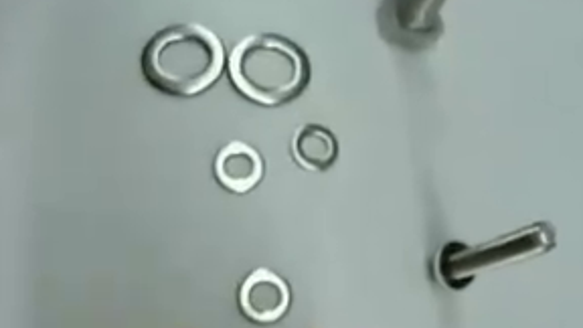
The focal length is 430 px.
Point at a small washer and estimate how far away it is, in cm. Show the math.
Location: (260, 276)
Edge pixels: (239, 295), (290, 295)
Size in pixels = 290 − 239 = 51 px
Real size ≈ 1.8 cm
Distance = focal length × real size ÷ size in pixels = 430 × 1.8 ÷ 51 = 15.2 cm
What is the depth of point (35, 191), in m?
0.15
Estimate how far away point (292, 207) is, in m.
0.15
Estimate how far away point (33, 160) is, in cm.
15.6
